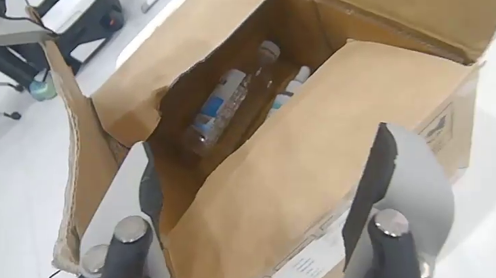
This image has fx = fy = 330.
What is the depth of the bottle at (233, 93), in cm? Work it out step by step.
True size: about 17.9 cm
Opposite edges: (185, 146), (277, 46)
Apparent size = sqrt((277 - 185)^2 + (146 - 46)^2) = 136 px
Distance = focal length * true size / apparent size = 330 * 17.9 / 136 = 43.4 cm
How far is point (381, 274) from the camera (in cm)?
7.0
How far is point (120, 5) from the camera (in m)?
2.207
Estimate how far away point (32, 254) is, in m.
1.489
